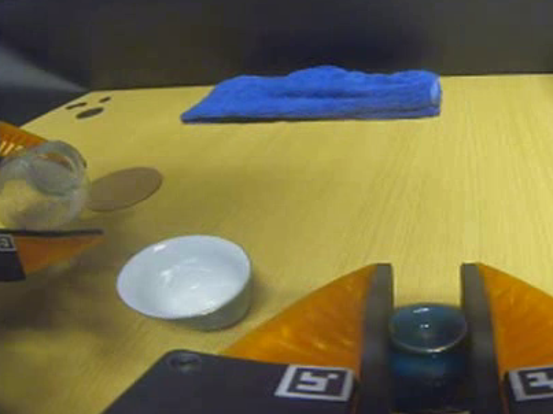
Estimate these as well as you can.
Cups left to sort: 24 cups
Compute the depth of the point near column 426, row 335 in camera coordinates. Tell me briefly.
10.6 cm.
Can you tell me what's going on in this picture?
Orange-and-black grippers hold a clear glass container and a small dark blue cup over a light wooden table, with a white bowl and a folded blue cloth also on it.
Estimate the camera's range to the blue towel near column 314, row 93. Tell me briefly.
56.0 cm from the camera.
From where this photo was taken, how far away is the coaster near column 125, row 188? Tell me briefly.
Estimated at 47.0 cm.
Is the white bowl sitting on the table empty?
Yes, it looks empty.
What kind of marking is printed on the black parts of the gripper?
They carry square black-and-white markers that look like little codes.
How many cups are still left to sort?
24 cups
